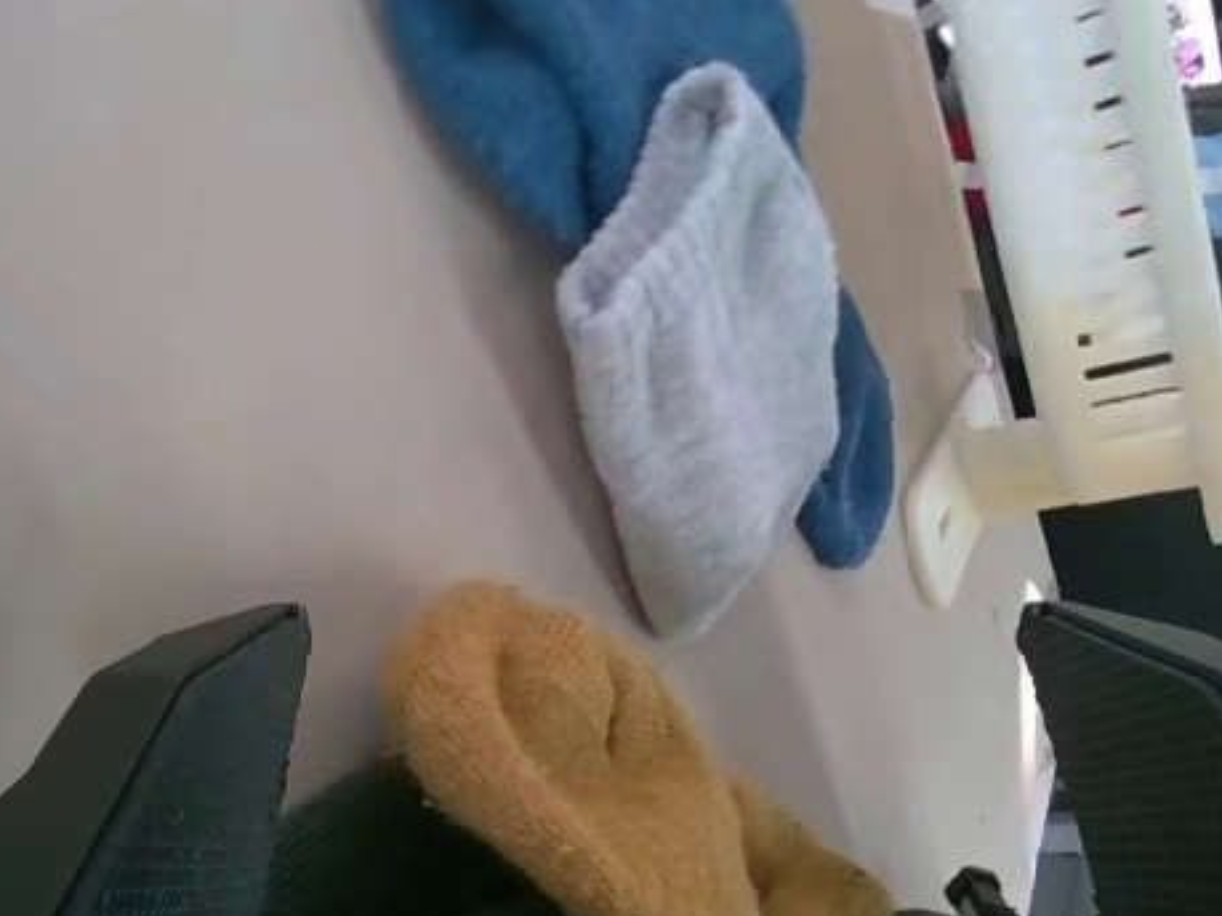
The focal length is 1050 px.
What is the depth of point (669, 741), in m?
0.146
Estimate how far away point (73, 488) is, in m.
0.111
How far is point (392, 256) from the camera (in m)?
0.161
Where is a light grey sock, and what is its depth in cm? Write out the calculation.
Pixel: (693, 302)
Endpoints: (659, 105), (756, 569)
Apparent size = sqrt((756 - 659)^2 + (569 - 105)^2) = 474 px
Actual size ≈ 9.0 cm
Depth = focal length * actual size / apparent size = 1050 * 9.0 / 474 = 19.9 cm
